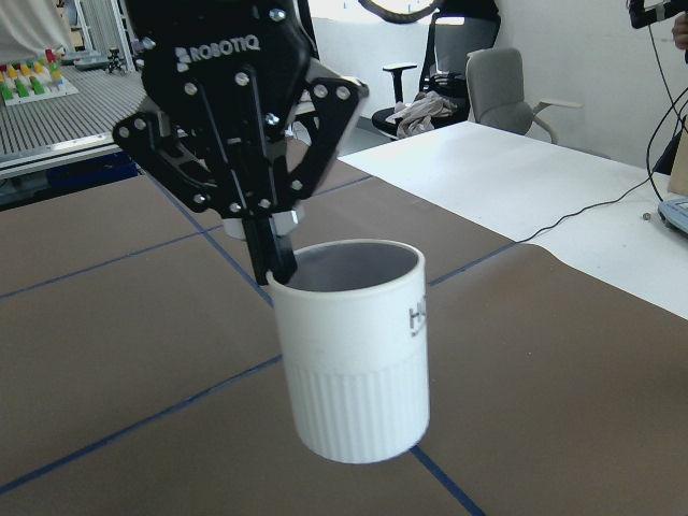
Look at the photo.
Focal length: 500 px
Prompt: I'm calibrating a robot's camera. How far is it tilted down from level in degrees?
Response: 31°

